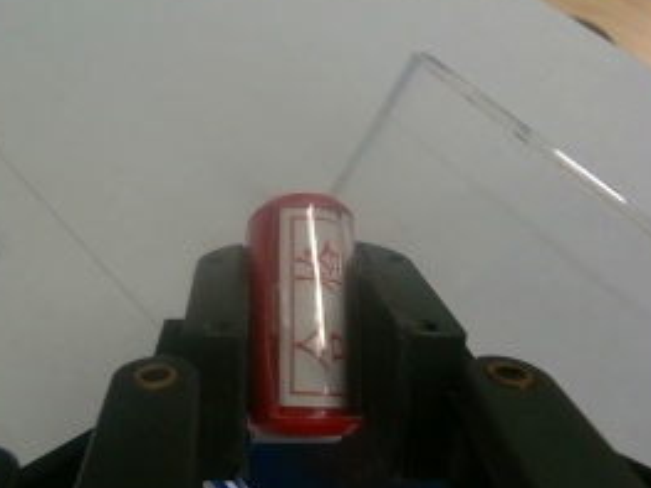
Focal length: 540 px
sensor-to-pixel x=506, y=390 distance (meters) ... 0.07
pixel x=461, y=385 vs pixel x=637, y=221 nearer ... pixel x=461, y=385
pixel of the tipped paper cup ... Tipped paper cup not found
